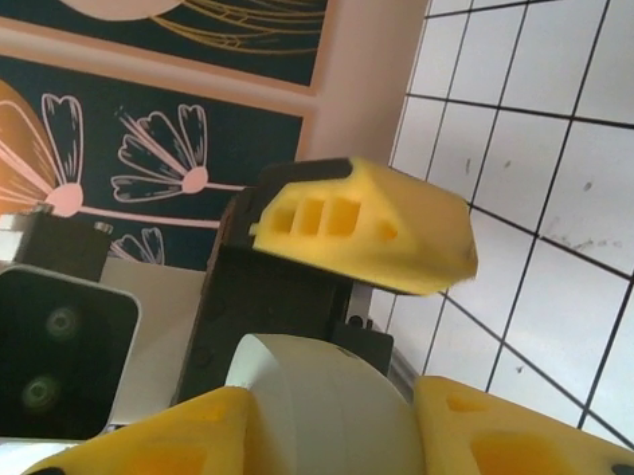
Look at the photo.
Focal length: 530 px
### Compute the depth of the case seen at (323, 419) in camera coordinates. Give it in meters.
roughly 0.079 m

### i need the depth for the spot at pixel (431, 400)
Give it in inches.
roughly 3.2 in

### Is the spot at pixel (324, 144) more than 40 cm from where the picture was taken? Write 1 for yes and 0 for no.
1

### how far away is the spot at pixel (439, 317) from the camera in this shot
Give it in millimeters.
roughly 569 mm

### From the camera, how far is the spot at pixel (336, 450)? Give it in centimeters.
roughly 7.6 cm

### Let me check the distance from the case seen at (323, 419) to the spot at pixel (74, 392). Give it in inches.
roughly 3.7 in

